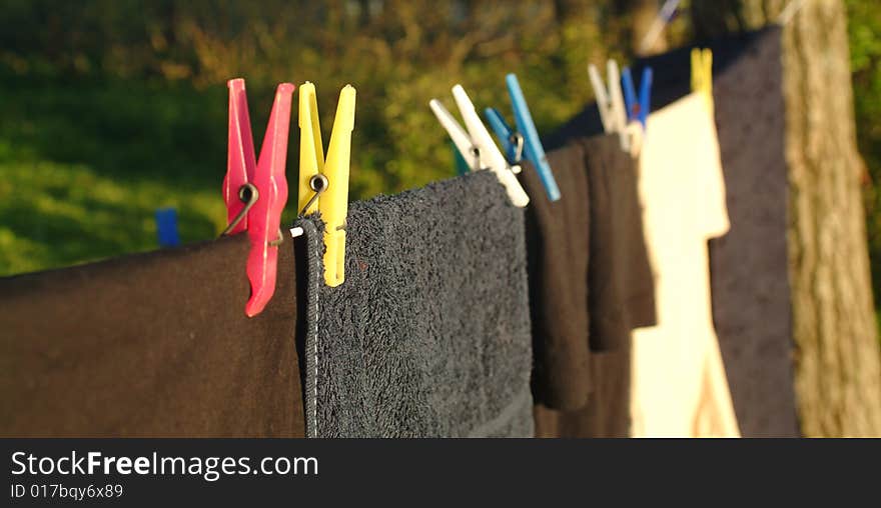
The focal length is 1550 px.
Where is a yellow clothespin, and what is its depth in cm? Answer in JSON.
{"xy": [326, 174], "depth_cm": 58.8}
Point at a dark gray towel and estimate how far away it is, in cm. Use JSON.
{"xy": [422, 318], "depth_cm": 65.5}
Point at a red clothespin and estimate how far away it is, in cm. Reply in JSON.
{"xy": [257, 188], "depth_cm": 56.9}
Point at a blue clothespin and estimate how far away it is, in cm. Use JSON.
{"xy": [523, 137], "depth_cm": 76.0}
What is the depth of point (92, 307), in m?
0.494
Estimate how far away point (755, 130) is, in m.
1.094
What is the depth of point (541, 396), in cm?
78.6
